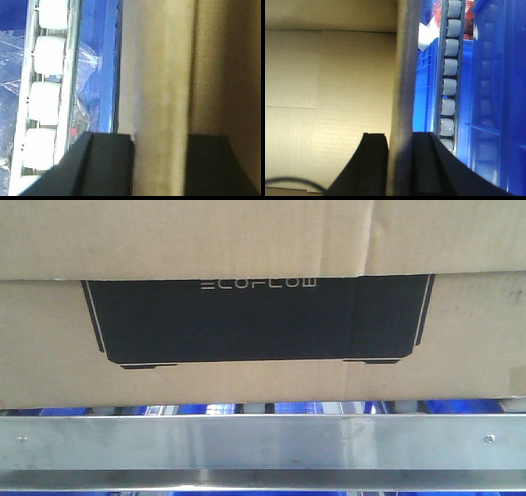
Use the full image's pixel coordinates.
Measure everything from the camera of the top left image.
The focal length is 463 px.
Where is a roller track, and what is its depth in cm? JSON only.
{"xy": [48, 50], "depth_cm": 37.1}
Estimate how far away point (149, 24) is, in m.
0.088
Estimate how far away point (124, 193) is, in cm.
9.3
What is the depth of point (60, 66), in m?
0.364
